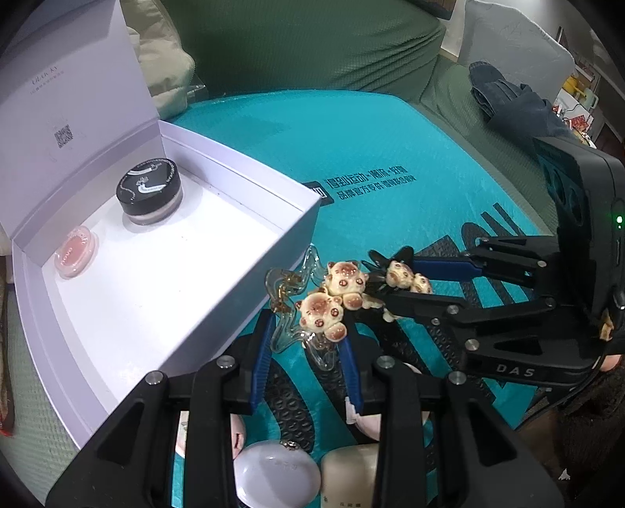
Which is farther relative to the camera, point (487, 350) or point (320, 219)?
point (320, 219)

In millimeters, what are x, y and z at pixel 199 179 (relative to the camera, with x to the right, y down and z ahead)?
(-119, -79, 228)

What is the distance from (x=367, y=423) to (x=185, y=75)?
48.0cm

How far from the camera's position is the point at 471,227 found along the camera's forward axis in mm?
279

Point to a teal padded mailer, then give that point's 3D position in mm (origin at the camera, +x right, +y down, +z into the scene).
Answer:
(376, 148), at (98, -160, 334)

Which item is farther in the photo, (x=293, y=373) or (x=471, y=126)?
(x=471, y=126)

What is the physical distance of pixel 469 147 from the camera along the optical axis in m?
0.502

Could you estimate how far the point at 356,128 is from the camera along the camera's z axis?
0.359 metres

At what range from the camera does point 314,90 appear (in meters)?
0.435

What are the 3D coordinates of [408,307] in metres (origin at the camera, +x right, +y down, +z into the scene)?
(0.059, 0.033, 0.139)

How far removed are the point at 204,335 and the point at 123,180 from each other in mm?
184

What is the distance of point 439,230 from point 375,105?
338 millimetres

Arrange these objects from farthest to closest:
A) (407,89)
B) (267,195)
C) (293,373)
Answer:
(407,89), (267,195), (293,373)

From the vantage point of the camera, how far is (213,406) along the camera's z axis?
5.3 cm

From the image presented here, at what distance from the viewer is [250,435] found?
0.396 feet

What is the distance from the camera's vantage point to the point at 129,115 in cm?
17.2

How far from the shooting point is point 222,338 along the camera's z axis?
0.440ft

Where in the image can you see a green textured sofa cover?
[298,42]

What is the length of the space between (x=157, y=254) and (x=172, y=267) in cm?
2.1
